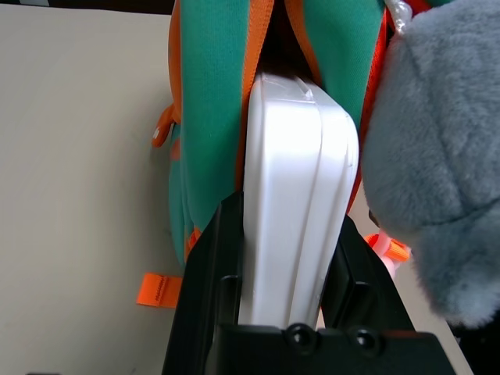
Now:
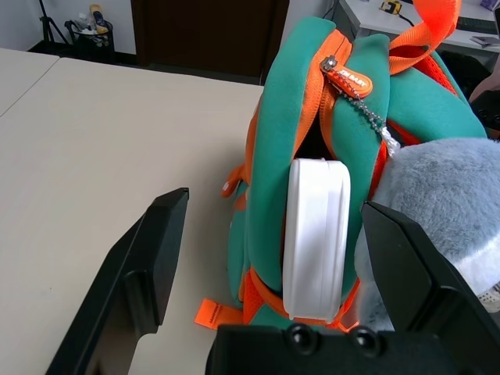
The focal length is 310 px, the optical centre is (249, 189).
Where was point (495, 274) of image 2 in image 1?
out of view
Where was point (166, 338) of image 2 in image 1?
[102, 328]
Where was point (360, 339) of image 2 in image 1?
on the gripper
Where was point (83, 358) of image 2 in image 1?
on the gripper
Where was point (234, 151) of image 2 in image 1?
[165, 94]
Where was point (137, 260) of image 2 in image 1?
on the gripper
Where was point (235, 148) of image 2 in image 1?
[166, 89]
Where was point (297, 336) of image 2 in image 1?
on the gripper
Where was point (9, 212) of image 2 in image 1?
out of view
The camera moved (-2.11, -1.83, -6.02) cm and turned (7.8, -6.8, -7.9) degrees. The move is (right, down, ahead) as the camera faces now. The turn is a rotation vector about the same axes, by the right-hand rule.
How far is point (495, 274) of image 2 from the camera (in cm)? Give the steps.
Match in image 1: out of view, so can't triangulate
Estimated depth ≈ 11.5 cm
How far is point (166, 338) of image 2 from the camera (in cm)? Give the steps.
Match in image 1: (102, 328)
Lens distortion: small
Without the rotation = (102, 328) rotated by (-7.8, 6.8, 7.9) degrees = (116, 353)
Parallax in x = 116 - 166 = -50 px
Pixels from centre = 116 - 249 = -133 px
Depth = (focal length · move right - pixels from centre · move ahead) / parallax = (310 · (-2.11) - (-133) · (-6.02)) / (-50) = (-654.1 - 800.66) / (-50) = -1454.76 / (-50) = 29.1 cm
